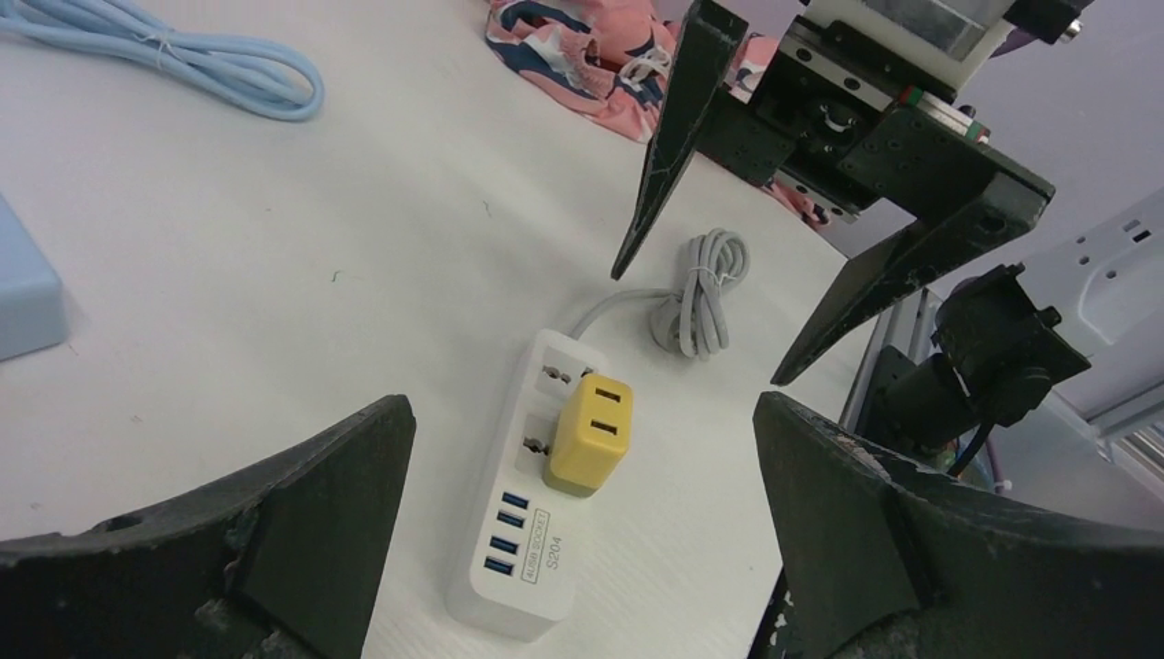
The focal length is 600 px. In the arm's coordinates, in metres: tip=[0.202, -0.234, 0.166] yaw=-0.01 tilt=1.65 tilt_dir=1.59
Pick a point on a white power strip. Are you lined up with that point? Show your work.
White power strip: at (511, 586)
Spot straight below the gripper: (434, 611)
Offset right in the picture ≈ 0.024 m
Offset up in the picture ≈ 0.003 m
Picture right, in the arm's axes = (cos(yaw), sin(yaw)) = (cos(-0.01), sin(-0.01)) = (1.000, -0.010)
Picture up, in the arm's axes = (-sin(yaw), cos(yaw)) = (0.010, 1.000)
Move = offset right × picture right + offset up × picture up = 0.024 × (1.000, -0.010) + 0.003 × (0.010, 1.000) = (0.024, 0.003) m
Target = tip + move = (0.202, -0.234) + (0.024, 0.003) = (0.226, -0.231) m
Distance to move = √(0.024² + 0.003²) = 0.024 m
Lined up (within 0.02 m)? 0.024 ≥ 0.02, so no
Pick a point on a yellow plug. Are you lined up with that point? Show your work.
Yellow plug: at (592, 440)
Spot straight below the gripper: (434, 611)
Offset right in the picture ≈ 0.040 m
Offset up in the picture ≈ 0.052 m
Picture right, in the arm's axes = (cos(yaw), sin(yaw)) = (cos(-0.01), sin(-0.01)) = (1.000, -0.010)
Picture up, in the arm's axes = (-sin(yaw), cos(yaw)) = (0.010, 1.000)
Move = offset right × picture right + offset up × picture up = 0.040 × (1.000, -0.010) + 0.052 × (0.010, 1.000) = (0.041, 0.052) m
Target = tip + move = (0.202, -0.234) + (0.041, 0.052) = (0.243, -0.182) m
Distance to move = √(0.041² + 0.052²) = 0.066 m
Lined up (within 0.02 m)? 0.066 ≥ 0.02, so no
